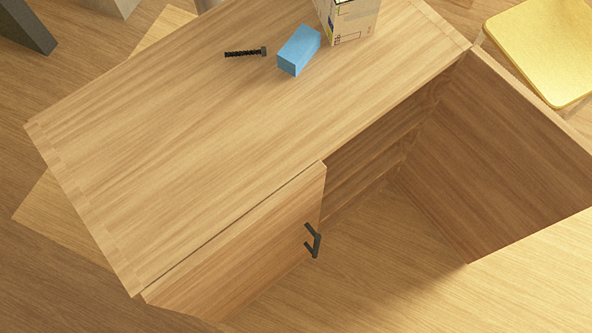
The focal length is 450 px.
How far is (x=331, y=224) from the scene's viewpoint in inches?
42.06

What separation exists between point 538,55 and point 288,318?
4.443 feet

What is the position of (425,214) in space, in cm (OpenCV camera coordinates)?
(30.3, 11.2, 106.5)

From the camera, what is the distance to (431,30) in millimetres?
618

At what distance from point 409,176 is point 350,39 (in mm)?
476

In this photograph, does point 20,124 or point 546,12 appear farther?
point 20,124

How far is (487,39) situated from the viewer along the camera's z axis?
7.405 feet

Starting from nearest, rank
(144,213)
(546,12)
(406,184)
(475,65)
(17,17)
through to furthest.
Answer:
1. (144,213)
2. (475,65)
3. (406,184)
4. (546,12)
5. (17,17)

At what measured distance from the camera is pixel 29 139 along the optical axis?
207.4 centimetres

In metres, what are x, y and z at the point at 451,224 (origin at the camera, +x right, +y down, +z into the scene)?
(0.336, 0.125, 0.982)

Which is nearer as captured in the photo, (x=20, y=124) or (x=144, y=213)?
(x=144, y=213)

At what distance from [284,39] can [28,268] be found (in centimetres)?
175.2

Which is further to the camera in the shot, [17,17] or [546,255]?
[17,17]

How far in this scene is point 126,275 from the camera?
19.72 inches

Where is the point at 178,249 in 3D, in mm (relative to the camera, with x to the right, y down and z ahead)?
(-132, 93, 511)

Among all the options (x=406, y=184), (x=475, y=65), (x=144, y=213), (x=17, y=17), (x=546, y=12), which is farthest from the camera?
(x=17, y=17)

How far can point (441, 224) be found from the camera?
3.359 feet

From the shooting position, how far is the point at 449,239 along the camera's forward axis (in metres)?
1.040

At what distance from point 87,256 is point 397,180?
2.454 feet

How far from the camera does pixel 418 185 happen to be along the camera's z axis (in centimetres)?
99.7

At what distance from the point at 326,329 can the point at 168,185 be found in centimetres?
61.0

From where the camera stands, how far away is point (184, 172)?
545 millimetres

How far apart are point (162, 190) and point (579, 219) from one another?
3.299ft
